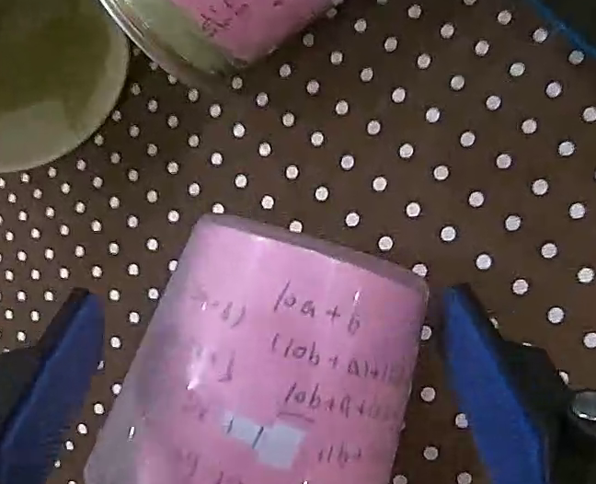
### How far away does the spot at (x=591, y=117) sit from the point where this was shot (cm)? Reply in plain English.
The spot at (x=591, y=117) is at a depth of 13.3 cm.

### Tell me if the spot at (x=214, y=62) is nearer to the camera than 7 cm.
no

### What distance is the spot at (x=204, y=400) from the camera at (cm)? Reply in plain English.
The z-distance from the camera to the spot at (x=204, y=400) is 10.2 cm.

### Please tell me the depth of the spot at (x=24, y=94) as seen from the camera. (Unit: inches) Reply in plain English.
The spot at (x=24, y=94) is at a depth of 7.9 in.

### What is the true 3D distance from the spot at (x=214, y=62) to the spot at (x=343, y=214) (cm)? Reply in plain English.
The distance separating the spot at (x=214, y=62) and the spot at (x=343, y=214) is roughly 5.5 cm.

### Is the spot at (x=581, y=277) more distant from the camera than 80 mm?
yes

